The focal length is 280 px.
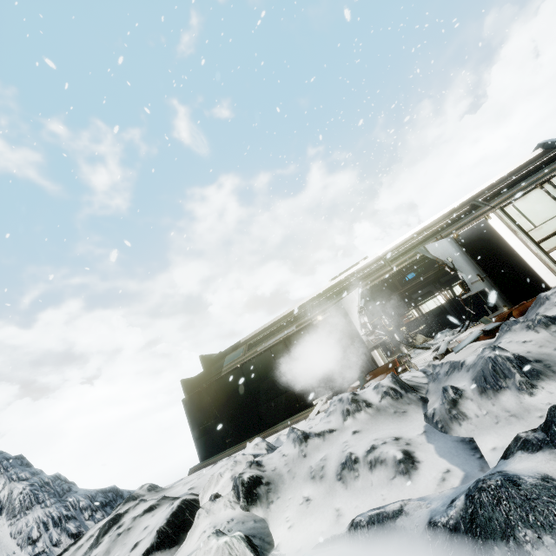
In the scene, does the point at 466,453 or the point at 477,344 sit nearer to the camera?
the point at 466,453

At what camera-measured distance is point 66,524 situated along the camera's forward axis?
29.3 feet

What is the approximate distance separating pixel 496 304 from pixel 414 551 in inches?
299

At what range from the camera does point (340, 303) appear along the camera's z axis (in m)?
9.93

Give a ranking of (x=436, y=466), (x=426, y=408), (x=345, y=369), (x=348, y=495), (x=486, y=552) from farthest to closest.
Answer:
(x=345, y=369) → (x=426, y=408) → (x=348, y=495) → (x=436, y=466) → (x=486, y=552)

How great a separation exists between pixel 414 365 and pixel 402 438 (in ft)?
12.1

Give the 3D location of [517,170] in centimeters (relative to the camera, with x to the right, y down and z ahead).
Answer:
(926, -415, 1076)

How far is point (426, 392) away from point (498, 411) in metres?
1.80

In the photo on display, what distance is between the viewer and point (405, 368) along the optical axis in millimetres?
7465

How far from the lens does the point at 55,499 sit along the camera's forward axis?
9719mm

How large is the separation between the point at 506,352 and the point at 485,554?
3.20 m

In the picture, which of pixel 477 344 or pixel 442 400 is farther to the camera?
pixel 477 344

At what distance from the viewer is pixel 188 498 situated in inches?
238

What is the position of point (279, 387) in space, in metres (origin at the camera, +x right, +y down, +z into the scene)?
(0.05, 4.26, 10.78)

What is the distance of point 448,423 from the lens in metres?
4.30

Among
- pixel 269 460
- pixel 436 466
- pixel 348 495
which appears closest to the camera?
pixel 436 466

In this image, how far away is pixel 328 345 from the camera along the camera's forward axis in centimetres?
1045

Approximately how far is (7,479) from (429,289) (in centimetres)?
2078

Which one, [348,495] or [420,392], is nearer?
[348,495]

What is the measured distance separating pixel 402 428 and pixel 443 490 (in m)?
1.53

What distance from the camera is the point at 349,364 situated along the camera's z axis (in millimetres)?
9961

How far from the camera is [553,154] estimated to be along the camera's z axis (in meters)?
9.47

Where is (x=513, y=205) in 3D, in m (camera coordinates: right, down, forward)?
(7.15, -2.20, 8.43)
